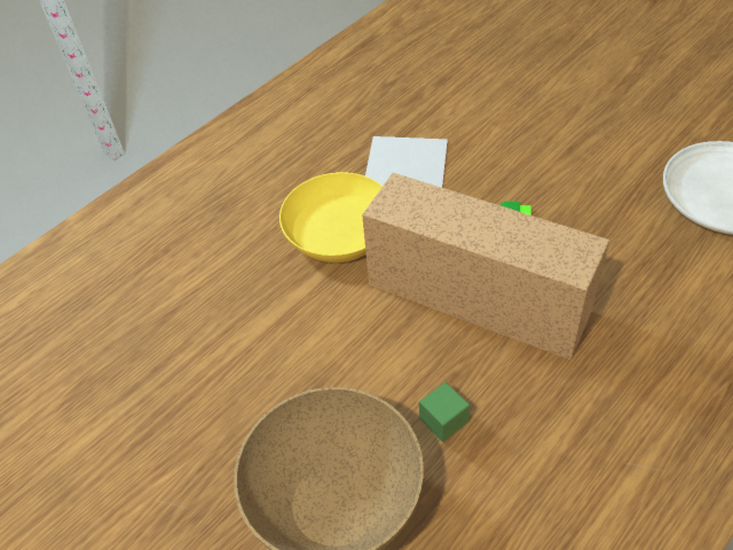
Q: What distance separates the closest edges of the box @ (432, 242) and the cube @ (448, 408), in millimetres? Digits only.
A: 89
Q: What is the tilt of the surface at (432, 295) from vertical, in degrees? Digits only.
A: 0
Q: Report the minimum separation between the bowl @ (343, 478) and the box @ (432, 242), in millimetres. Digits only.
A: 147
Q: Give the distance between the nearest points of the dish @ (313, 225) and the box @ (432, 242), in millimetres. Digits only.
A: 5
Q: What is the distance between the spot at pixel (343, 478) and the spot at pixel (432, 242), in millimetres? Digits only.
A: 220
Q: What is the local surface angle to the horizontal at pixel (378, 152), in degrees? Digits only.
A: 0
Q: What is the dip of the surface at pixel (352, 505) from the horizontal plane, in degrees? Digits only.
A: 0
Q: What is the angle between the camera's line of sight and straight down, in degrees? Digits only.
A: 40
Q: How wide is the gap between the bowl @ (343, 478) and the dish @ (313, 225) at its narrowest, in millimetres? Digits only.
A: 183
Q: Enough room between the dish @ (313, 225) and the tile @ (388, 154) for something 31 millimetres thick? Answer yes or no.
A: no
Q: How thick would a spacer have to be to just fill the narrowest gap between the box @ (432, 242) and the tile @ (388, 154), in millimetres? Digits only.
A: 81
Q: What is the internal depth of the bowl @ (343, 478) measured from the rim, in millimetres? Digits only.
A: 63
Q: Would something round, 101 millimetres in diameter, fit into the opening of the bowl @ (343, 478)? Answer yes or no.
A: yes
